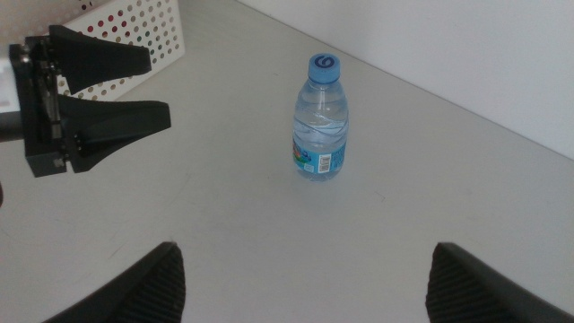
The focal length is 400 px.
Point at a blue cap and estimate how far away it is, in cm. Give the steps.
Position in the image: (324, 74)
Edges: (308, 68), (339, 68)
Span in pixels = 339 - 308 = 31 px
Physical span ≈ 3.1 cm
Depth = focal length · physical span / span in pixels = 400 · 3.1 / 31 = 40.0 cm
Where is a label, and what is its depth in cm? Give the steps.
Position in the image: (316, 162)
Edges: (293, 156), (344, 159)
Span in pixels = √((344 - 293)² + (159 - 156)²) = 51 px
Physical span ≈ 6.1 cm
Depth = focal length · physical span / span in pixels = 400 · 6.1 / 51 = 47.8 cm
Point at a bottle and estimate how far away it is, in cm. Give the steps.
Position in the image: (321, 110)
Edges: (294, 116), (347, 118)
Span in pixels = √((347 - 294)² + (118 - 116)²) = 53 px
Physical span ≈ 5.9 cm
Depth = focal length · physical span / span in pixels = 400 · 5.9 / 53 = 44.5 cm
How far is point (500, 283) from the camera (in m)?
0.090
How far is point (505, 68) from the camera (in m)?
0.528
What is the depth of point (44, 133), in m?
0.272
